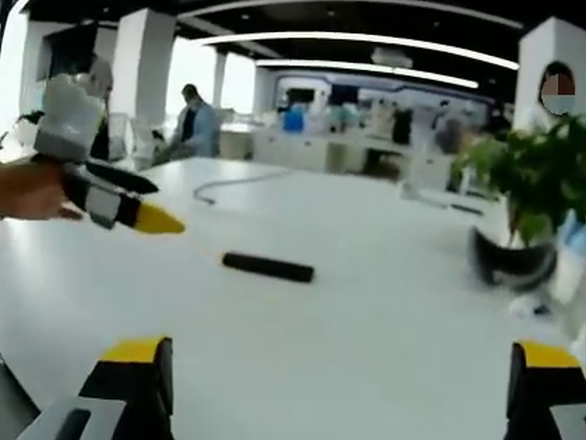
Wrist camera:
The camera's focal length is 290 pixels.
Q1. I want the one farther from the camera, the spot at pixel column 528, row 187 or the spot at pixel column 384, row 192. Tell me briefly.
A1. The spot at pixel column 384, row 192, it's more distant.

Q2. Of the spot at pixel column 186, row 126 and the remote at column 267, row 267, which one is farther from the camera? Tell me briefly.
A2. The spot at pixel column 186, row 126 sits farther back.

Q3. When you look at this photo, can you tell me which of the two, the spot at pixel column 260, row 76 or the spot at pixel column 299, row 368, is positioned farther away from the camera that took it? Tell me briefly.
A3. The spot at pixel column 260, row 76 is further away.

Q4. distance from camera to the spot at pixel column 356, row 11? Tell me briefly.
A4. Around 360.7cm.

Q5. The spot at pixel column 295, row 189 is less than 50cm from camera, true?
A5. No.

